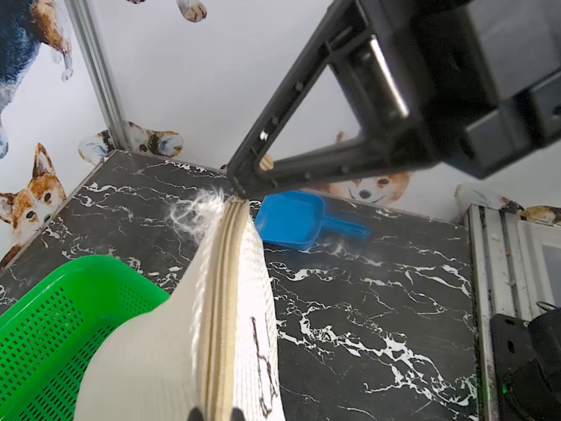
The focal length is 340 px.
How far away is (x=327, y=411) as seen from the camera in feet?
1.333

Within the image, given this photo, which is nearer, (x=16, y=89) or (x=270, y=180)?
(x=270, y=180)

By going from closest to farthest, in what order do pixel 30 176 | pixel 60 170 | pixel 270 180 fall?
pixel 270 180 < pixel 30 176 < pixel 60 170

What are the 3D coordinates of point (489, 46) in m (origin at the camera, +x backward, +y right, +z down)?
(-0.115, 0.059, -0.044)

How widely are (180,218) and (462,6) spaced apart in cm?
54.4

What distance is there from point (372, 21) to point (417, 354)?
0.436 m

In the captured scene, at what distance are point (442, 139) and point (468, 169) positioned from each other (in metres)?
0.014

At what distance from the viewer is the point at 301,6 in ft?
1.725

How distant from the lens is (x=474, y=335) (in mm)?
497

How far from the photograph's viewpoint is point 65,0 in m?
0.559

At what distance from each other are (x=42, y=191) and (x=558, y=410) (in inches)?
31.11

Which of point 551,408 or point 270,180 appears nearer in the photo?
point 270,180

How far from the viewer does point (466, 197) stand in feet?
2.158

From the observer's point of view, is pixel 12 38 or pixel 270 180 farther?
pixel 12 38

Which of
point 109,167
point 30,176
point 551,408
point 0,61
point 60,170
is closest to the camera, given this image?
point 551,408

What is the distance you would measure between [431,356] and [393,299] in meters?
0.083

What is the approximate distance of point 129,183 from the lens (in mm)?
653

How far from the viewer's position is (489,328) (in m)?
0.497

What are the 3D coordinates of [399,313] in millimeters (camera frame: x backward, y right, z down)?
(-508, 162, 138)

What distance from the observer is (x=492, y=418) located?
1.376ft

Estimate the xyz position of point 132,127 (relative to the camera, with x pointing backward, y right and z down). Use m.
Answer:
(-0.746, -0.348, -0.181)

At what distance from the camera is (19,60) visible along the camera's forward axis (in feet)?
1.617

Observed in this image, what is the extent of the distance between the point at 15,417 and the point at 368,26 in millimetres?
513
